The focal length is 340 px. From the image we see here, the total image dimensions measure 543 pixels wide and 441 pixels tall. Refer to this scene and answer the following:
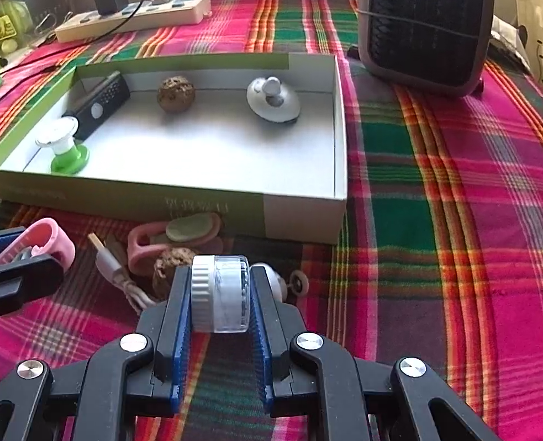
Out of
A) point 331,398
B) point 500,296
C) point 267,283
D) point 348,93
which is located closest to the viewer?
point 331,398

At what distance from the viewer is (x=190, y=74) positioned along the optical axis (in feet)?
0.837

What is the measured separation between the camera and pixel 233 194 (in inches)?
5.91

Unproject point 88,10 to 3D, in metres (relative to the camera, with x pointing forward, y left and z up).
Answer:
(0.532, 0.366, 0.436)

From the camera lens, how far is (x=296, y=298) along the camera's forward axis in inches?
6.13

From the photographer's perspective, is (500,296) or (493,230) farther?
(493,230)

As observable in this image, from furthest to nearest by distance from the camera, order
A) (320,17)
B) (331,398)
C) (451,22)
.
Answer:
1. (320,17)
2. (451,22)
3. (331,398)

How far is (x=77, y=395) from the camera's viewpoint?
2.37 inches

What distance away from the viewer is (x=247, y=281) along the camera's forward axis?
10.5 cm

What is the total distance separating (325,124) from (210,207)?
11.5cm

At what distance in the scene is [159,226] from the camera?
0.518ft

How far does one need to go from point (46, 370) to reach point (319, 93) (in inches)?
9.99

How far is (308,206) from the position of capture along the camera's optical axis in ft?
0.495

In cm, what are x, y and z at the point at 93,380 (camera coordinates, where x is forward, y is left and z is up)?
(6.2, 3.7, -3.6)

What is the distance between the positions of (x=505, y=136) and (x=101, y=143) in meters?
0.326

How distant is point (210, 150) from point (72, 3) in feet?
2.026

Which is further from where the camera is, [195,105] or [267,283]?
[195,105]

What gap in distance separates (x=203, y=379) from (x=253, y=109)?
0.561 ft

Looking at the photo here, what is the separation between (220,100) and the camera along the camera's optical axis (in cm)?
25.5

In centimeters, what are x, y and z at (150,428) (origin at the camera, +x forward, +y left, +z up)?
(11.7, 4.6, -8.9)

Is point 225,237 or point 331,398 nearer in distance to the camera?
point 331,398

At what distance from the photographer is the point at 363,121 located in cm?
23.7

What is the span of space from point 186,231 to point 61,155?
0.413ft
